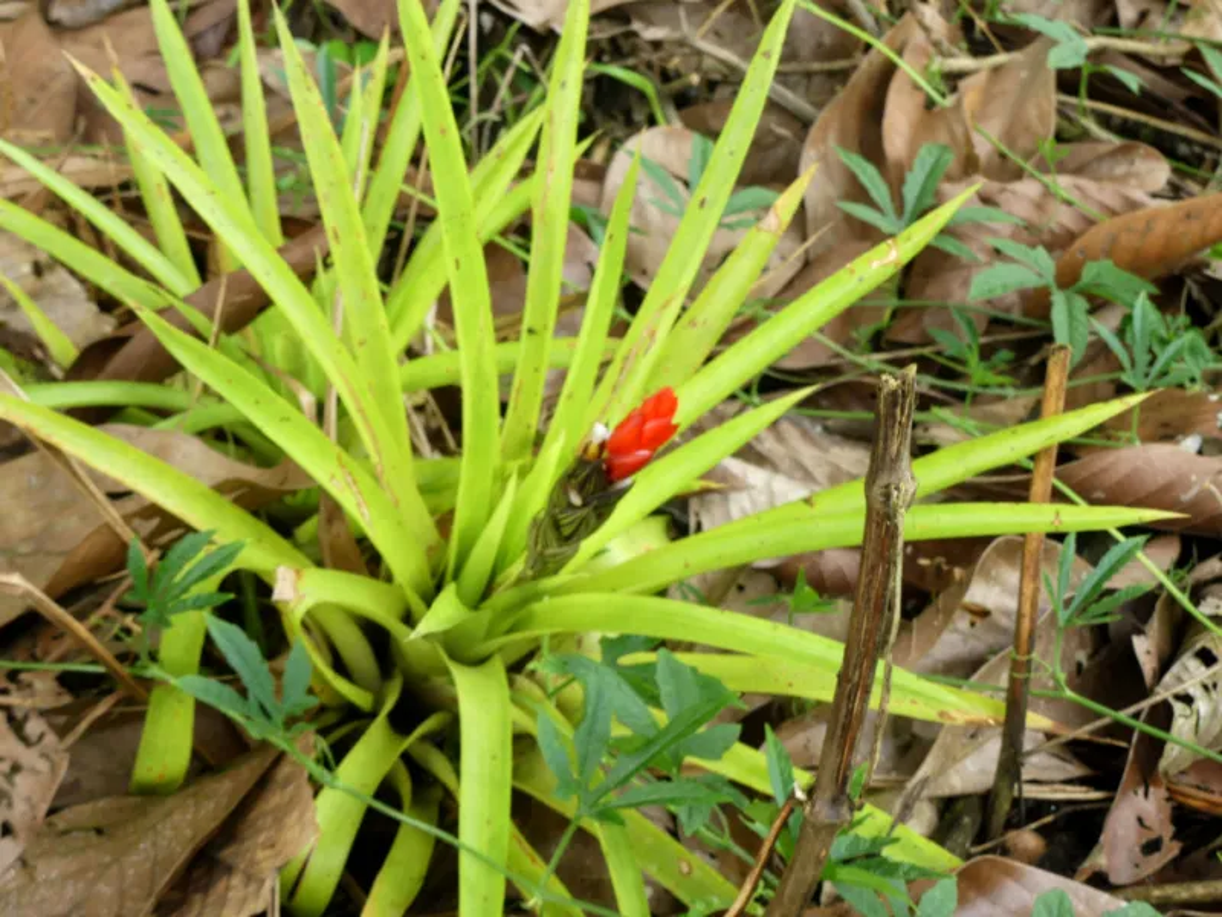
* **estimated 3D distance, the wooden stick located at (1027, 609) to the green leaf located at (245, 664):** 39 cm
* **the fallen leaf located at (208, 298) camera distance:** 94 cm
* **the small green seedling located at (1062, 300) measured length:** 10 cm
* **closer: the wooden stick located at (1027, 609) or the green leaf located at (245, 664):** the green leaf
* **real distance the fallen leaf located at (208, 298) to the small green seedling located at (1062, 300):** 50 cm
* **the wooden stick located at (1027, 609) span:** 25 cm
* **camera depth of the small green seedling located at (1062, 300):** 106 cm
